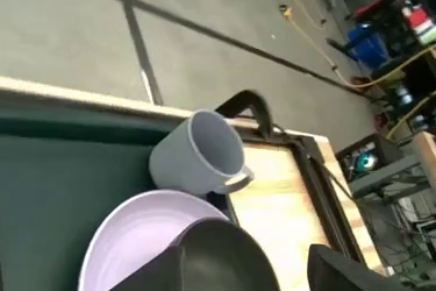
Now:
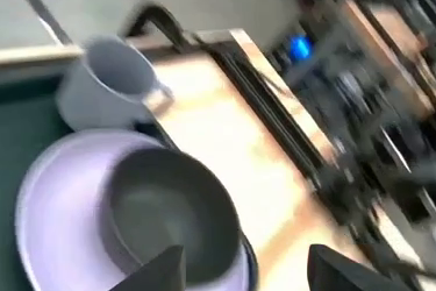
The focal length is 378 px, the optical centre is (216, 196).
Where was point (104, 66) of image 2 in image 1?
[201, 136]
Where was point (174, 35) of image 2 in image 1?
[265, 124]
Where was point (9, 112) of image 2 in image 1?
[108, 151]
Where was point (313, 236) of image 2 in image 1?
out of view
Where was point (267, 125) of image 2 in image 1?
[327, 228]
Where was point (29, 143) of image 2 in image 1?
[115, 183]
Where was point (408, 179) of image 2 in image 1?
out of view
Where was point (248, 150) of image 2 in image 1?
[302, 248]
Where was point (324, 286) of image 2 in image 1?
on the gripper
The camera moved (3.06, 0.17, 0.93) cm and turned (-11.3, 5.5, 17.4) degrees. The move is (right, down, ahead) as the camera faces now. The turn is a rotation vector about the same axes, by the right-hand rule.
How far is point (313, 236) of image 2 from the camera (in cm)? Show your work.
In image 1: out of view, so can't triangulate
Estimated depth ≈ 62.4 cm
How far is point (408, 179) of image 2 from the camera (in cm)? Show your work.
In image 1: out of view, so can't triangulate
Estimated depth ≈ 45.5 cm
